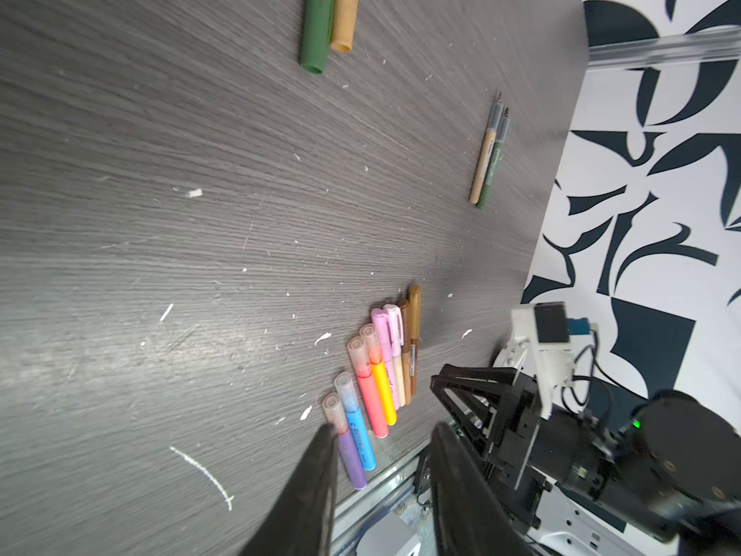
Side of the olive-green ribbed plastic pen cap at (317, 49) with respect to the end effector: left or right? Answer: Left
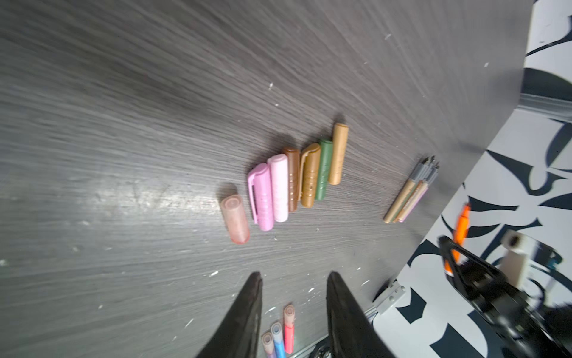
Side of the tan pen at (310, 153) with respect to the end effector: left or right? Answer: Right
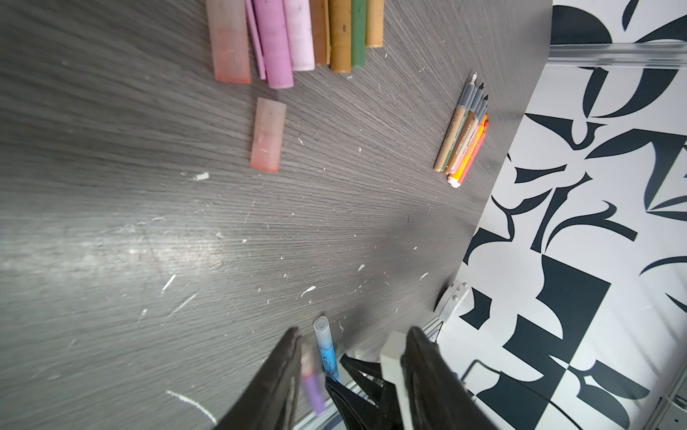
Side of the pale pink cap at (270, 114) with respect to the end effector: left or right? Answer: Left
